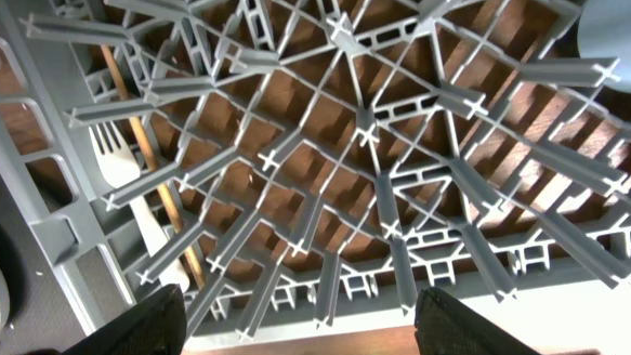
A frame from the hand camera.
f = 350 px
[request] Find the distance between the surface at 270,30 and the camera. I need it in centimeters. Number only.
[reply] 24.3
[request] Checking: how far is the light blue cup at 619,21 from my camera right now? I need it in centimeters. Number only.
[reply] 18.2
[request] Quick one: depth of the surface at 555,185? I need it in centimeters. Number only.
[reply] 26.2
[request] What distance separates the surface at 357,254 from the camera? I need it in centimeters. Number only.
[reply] 30.0
